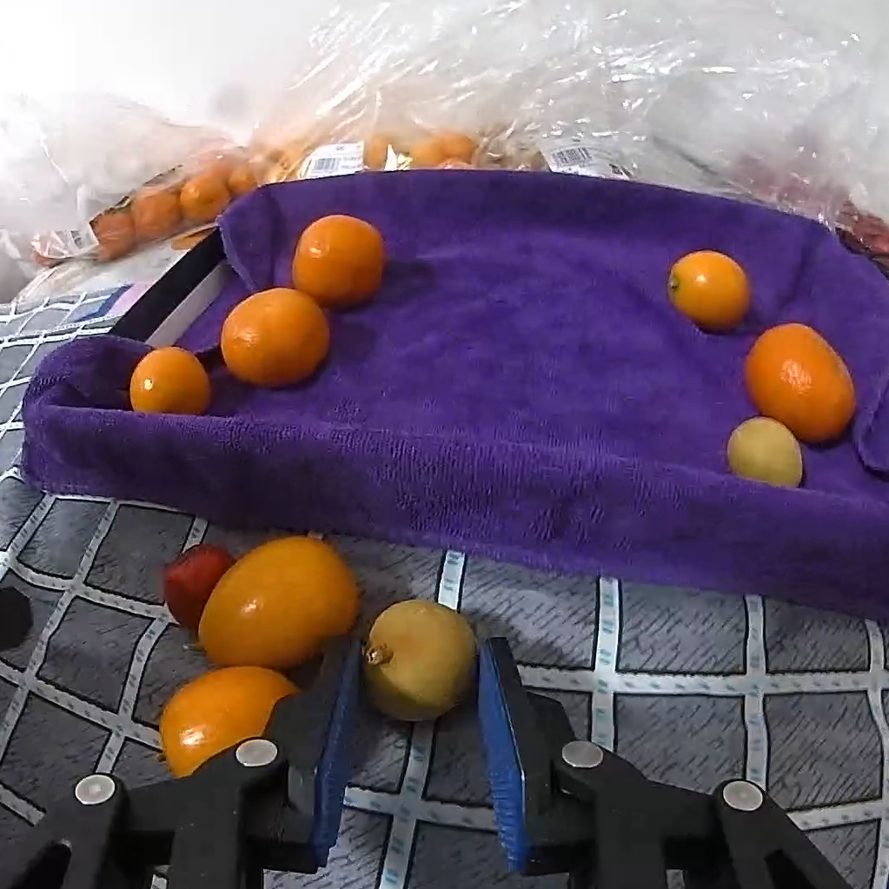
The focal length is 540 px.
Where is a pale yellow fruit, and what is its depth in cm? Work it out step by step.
Location: (421, 648)
Opposite edges: (414, 722), (426, 601)
Size in the image = sqrt((426 - 414)^2 + (722 - 601)^2) = 122 px
True size ≈ 2.8 cm
Depth = focal length * true size / size in the image = 540 * 2.8 / 122 = 12.4 cm
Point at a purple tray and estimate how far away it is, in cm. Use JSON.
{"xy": [522, 401], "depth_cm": 17.6}
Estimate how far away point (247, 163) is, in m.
0.35
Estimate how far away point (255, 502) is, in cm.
15.3
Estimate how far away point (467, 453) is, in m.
0.12
